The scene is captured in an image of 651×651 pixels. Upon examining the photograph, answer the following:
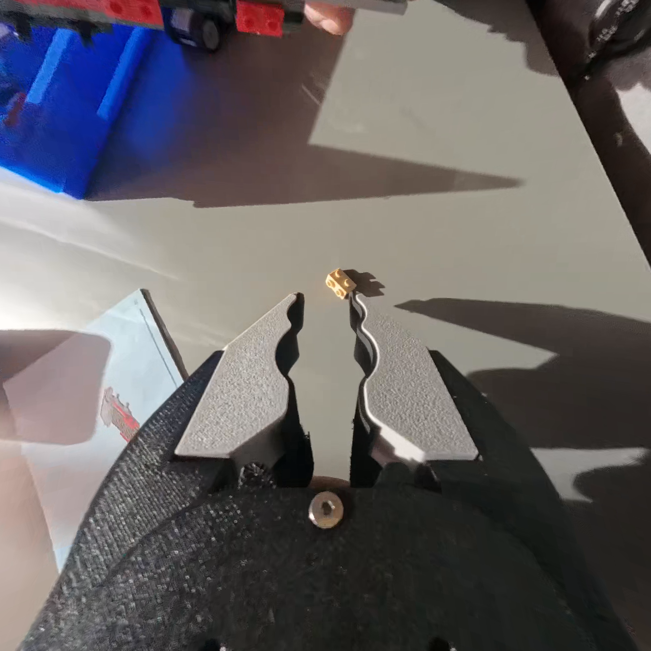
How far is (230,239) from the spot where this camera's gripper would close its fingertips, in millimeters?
87

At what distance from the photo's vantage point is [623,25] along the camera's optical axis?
0.467 feet

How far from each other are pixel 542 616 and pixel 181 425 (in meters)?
0.076

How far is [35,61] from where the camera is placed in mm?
241

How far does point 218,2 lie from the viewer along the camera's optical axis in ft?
0.298

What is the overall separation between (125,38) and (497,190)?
0.276 m

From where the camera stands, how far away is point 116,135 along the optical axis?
218 millimetres

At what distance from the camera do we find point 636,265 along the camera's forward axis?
0.472ft

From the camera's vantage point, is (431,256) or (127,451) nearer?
(127,451)

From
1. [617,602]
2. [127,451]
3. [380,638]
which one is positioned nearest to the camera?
[380,638]

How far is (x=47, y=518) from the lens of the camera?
179mm

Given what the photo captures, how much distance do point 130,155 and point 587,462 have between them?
0.355 metres

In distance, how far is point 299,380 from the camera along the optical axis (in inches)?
6.54

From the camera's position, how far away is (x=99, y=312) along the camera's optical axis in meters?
0.197

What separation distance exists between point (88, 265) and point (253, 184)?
0.139 meters

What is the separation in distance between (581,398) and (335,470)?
0.440ft

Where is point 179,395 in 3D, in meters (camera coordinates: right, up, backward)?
(-0.042, -0.020, -0.079)

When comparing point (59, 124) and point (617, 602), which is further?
point (59, 124)

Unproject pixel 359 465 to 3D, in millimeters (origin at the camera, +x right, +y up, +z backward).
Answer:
(19, -79, -153)

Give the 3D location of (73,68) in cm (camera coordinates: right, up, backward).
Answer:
(-15.9, 16.2, -17.3)

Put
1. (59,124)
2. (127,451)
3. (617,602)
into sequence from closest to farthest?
1. (127,451)
2. (617,602)
3. (59,124)

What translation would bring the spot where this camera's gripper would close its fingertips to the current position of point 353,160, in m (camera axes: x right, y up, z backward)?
(0.018, 0.093, -0.028)

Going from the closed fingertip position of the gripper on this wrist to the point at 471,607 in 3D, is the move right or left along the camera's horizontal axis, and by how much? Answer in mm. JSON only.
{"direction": "right", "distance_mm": 21}

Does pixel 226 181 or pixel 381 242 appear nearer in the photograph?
pixel 381 242

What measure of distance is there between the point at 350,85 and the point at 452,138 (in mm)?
81

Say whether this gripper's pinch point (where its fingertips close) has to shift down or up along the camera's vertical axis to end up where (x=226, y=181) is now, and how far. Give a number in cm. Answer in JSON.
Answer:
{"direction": "up", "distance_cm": 8.7}

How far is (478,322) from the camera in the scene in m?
0.154
